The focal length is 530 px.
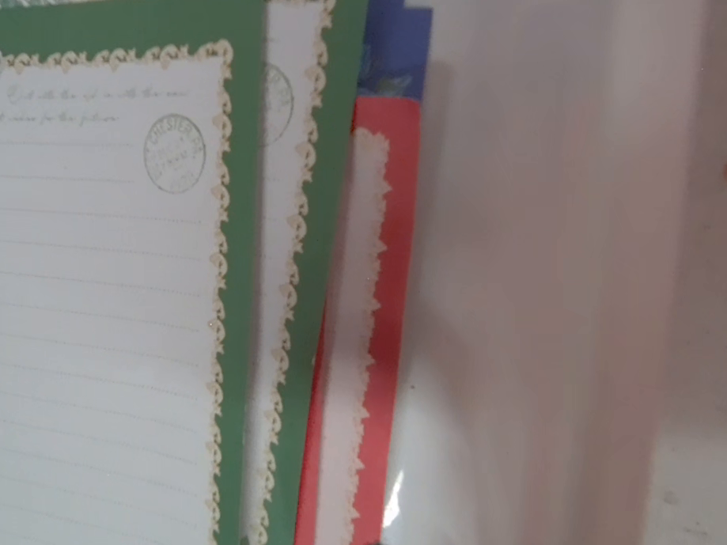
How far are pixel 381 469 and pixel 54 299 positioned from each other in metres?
0.106

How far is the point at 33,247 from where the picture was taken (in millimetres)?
145

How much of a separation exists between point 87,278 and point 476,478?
119 mm

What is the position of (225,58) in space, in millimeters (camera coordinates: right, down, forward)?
(-36, -52, 133)

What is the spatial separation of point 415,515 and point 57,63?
0.502 ft

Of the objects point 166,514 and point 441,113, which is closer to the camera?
point 441,113

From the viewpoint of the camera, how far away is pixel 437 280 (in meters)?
0.138

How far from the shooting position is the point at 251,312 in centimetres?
14.3

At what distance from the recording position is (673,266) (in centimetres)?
13.9

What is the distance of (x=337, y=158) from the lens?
0.135 m

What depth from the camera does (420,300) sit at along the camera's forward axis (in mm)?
139

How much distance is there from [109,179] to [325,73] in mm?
66

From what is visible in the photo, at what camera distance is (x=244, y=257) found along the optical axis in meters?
0.141

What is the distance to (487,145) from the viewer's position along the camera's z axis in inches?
5.22

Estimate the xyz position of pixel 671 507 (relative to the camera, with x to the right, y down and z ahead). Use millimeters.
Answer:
(72, 53, 145)

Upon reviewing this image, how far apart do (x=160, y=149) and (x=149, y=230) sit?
0.021 metres

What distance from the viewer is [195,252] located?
14.1 cm

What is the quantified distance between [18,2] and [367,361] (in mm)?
136

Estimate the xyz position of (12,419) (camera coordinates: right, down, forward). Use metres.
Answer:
(-0.114, 0.045, 0.153)
